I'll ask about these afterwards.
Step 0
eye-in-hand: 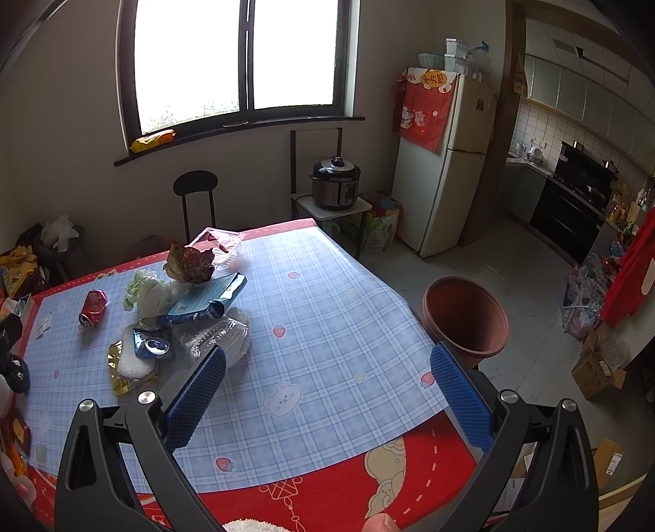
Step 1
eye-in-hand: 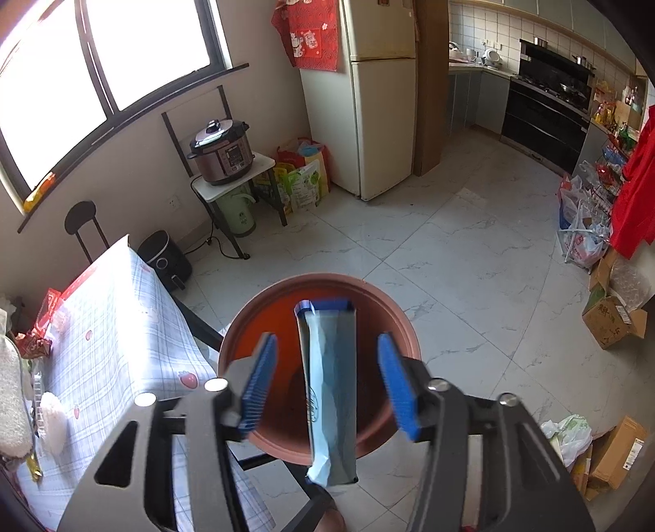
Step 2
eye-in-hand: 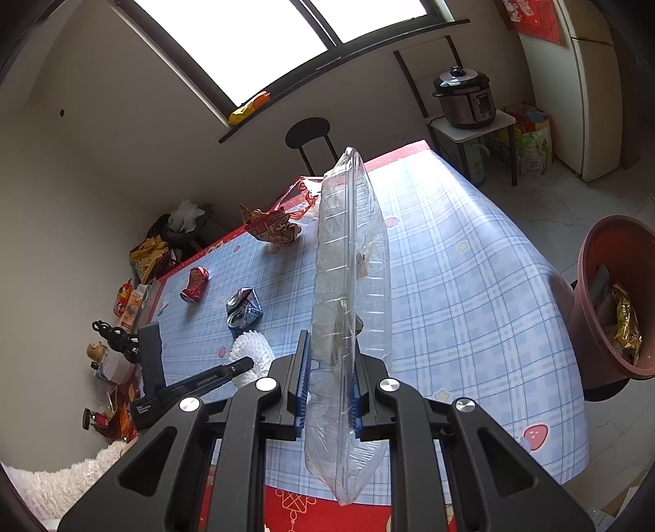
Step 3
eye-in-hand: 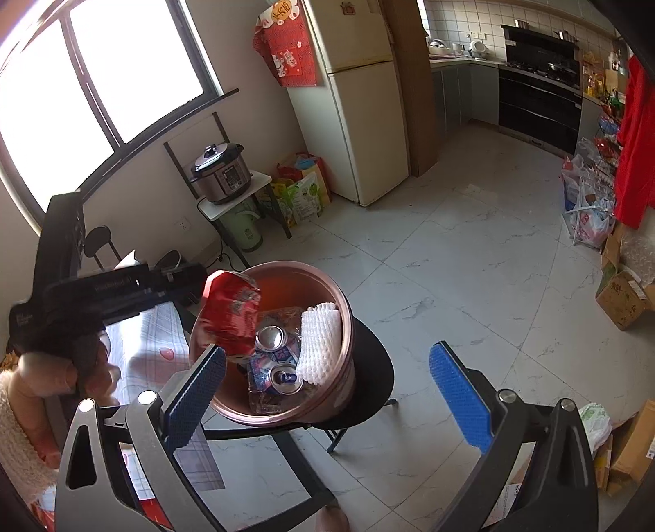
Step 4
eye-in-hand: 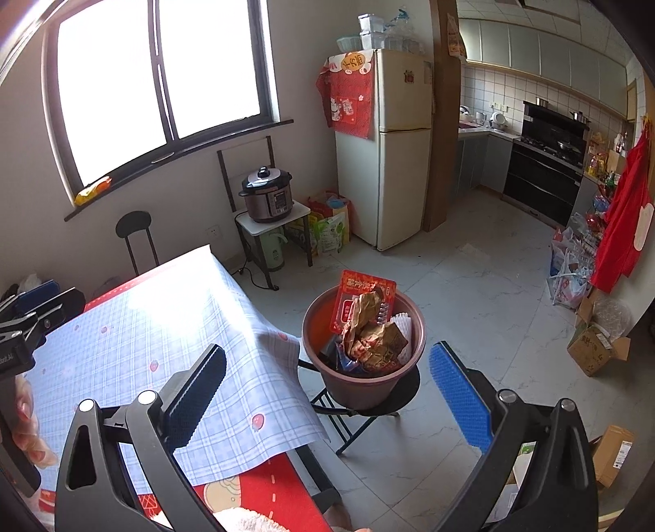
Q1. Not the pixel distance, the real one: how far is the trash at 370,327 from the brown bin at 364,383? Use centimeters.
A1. 11.3

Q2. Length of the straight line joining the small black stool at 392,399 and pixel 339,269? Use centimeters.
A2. 113.7

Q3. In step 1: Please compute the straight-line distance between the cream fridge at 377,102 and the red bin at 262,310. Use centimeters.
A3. 116.0

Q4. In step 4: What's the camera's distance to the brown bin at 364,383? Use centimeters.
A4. 40.8

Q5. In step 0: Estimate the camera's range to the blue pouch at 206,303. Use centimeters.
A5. 41.6

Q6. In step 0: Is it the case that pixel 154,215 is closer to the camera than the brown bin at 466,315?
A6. No.

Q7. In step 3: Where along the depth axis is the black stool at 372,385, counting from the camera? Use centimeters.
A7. 48.7

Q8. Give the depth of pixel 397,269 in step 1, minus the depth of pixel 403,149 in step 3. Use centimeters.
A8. -26.3

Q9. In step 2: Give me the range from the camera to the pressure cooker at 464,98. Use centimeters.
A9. 74.7

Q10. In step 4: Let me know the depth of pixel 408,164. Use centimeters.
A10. 144.0

